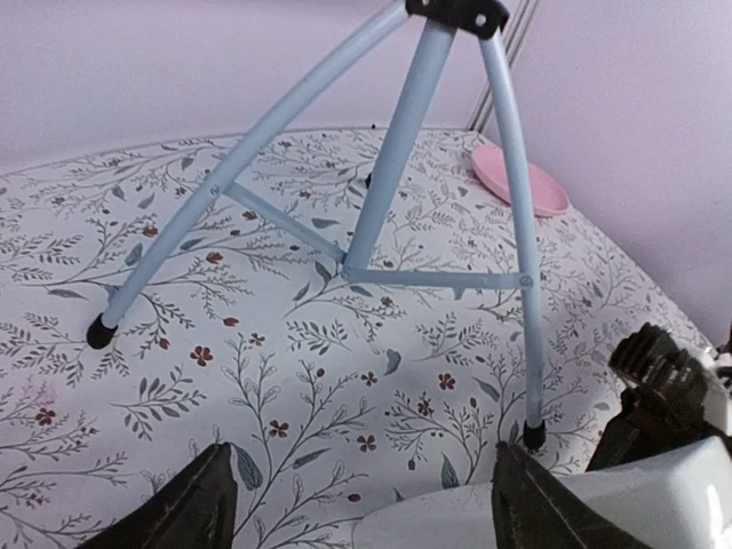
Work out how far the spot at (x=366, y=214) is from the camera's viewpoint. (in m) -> 0.275 m
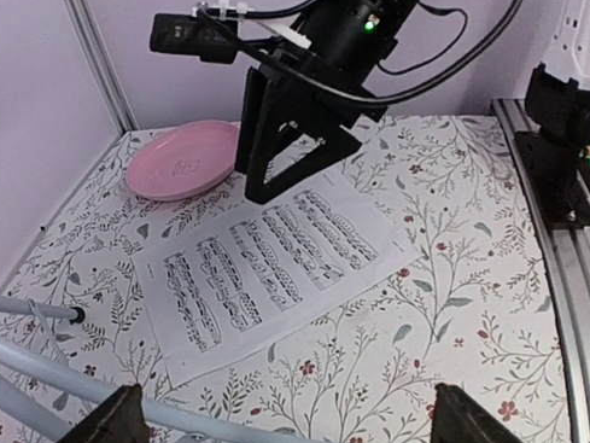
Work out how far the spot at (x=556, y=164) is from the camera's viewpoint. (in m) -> 0.441 m
